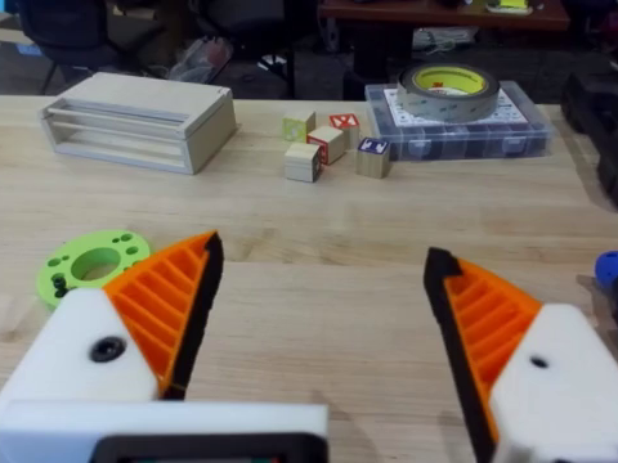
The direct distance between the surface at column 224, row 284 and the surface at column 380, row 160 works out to 20.6 centimetres.
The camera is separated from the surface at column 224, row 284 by 38.7 centimetres.
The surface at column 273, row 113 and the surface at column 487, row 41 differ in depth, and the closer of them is the surface at column 273, row 113.
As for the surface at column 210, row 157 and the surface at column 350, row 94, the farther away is the surface at column 350, row 94.
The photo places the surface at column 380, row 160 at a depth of 47.9 centimetres.
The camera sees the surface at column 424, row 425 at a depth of 29.4 centimetres.
